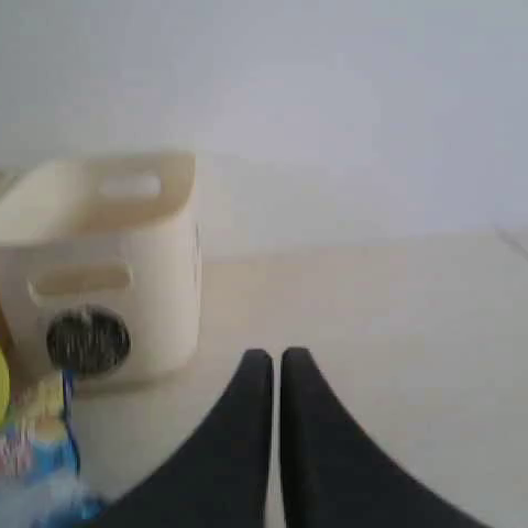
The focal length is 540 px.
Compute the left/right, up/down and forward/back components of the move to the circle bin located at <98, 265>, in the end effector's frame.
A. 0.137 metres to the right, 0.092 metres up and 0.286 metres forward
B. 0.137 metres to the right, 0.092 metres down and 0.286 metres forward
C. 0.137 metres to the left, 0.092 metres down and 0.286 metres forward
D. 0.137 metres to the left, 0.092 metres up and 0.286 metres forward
C
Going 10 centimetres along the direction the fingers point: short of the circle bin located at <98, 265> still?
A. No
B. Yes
B
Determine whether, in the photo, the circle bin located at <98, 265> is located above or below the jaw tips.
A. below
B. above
B
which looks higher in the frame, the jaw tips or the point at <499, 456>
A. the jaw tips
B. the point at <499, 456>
A
